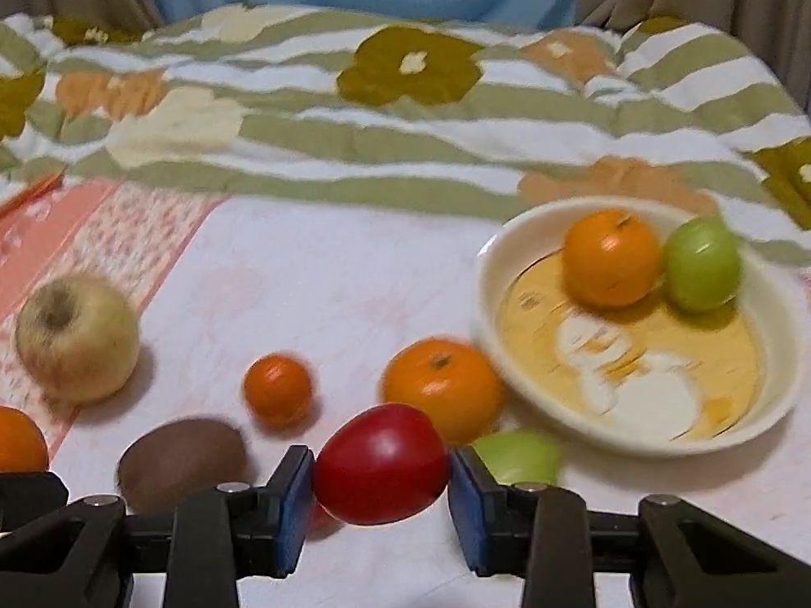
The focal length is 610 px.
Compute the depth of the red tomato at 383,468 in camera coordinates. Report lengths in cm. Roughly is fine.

13 centimetres

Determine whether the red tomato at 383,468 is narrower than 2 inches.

Yes

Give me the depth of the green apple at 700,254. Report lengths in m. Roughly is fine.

0.32 metres

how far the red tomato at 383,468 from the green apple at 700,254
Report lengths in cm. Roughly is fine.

27 centimetres

